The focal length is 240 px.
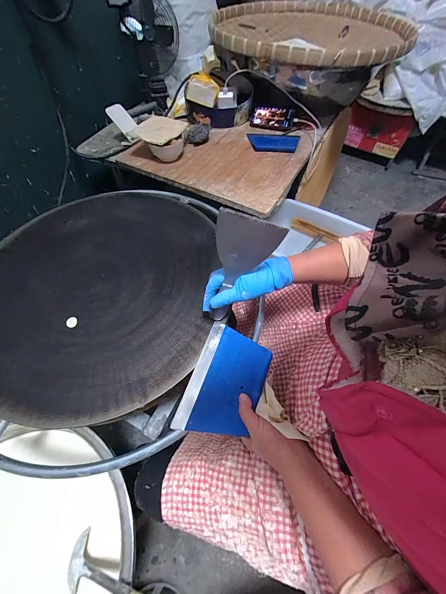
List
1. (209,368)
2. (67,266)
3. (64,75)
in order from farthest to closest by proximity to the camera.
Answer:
(64,75), (67,266), (209,368)

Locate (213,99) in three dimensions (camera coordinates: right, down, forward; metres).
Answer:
(-0.034, -0.716, 0.858)

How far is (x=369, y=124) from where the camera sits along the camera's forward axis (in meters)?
1.508

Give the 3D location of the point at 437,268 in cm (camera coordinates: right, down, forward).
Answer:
(16.2, -2.2, 17.8)

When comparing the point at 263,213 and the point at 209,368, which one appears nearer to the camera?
the point at 209,368

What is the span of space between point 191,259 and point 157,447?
37.8 cm

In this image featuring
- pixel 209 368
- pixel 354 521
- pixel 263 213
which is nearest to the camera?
pixel 354 521

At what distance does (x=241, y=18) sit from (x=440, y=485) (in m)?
1.496

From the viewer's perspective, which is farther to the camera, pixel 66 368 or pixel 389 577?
pixel 66 368

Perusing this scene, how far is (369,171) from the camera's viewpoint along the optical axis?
66.21 inches

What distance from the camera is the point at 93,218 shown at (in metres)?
0.624

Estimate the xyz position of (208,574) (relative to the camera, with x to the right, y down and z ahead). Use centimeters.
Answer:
(-4.1, 80.3, 68.3)

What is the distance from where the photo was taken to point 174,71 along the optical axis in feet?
3.511

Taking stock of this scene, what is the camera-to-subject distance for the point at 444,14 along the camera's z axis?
1.144m

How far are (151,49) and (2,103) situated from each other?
0.574m

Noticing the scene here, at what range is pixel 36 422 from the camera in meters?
0.378

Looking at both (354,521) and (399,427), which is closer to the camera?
(399,427)

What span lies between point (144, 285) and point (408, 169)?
202.3 centimetres

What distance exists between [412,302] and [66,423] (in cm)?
48.0

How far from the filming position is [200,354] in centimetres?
43.6

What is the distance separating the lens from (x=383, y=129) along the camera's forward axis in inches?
58.30

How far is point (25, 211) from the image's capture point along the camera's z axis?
2.855ft

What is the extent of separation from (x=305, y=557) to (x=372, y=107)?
6.500 feet
